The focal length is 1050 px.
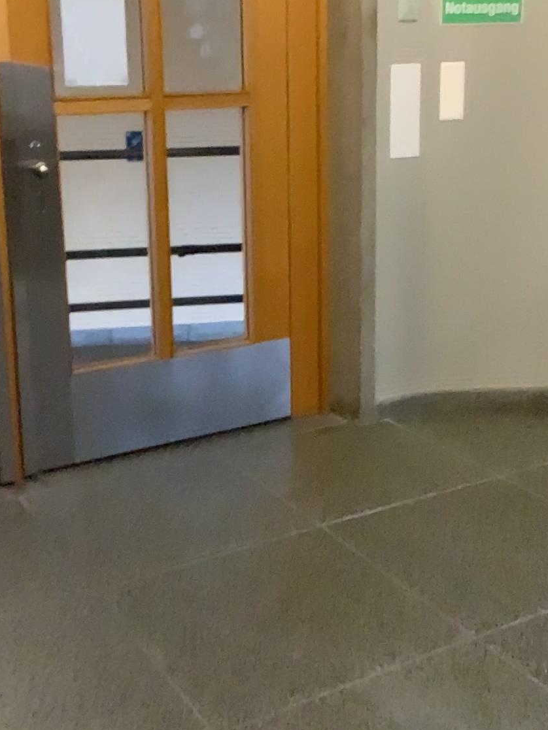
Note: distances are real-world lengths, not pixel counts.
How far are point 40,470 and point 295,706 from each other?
4.98 feet

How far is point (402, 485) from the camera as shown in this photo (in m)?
3.38

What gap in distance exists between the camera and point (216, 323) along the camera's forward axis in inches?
149

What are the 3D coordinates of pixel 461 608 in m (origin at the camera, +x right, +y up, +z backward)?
(0.47, -0.60, -2.66)

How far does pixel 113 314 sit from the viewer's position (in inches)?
140

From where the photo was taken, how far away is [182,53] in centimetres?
348

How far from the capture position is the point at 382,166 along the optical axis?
12.2 ft

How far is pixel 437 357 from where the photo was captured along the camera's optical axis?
13.2 feet

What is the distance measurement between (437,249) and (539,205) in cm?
41

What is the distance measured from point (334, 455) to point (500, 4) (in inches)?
66.9

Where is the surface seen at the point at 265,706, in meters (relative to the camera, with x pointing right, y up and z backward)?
(-0.02, -0.72, -2.29)

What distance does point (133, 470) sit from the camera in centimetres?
352

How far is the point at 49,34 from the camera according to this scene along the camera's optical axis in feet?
10.3

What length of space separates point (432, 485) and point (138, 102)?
1553 mm

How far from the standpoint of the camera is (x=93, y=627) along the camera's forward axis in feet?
8.46

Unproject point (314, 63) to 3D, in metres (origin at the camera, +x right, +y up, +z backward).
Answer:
(0.14, 1.05, -3.57)

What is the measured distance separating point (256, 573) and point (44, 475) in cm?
99
